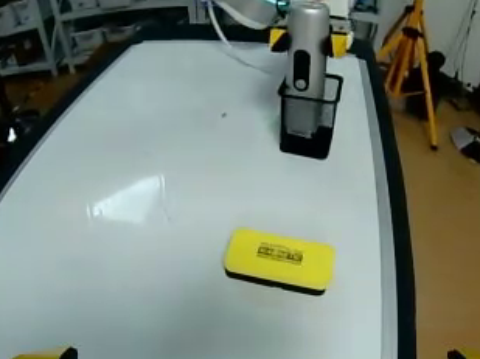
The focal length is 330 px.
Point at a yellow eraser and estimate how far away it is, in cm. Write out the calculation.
Pixel: (263, 258)
Opposite edges: (227, 250), (331, 272)
Size in the image = √((331 − 227)² + (272 − 250)²) = 106 px
Real size ≈ 10.8 cm
Depth = focal length × real size ÷ size in the image = 330 × 10.8 ÷ 106 = 33.6 cm
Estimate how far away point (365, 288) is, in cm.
33.6
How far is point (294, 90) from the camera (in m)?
0.39
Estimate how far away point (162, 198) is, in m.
0.41
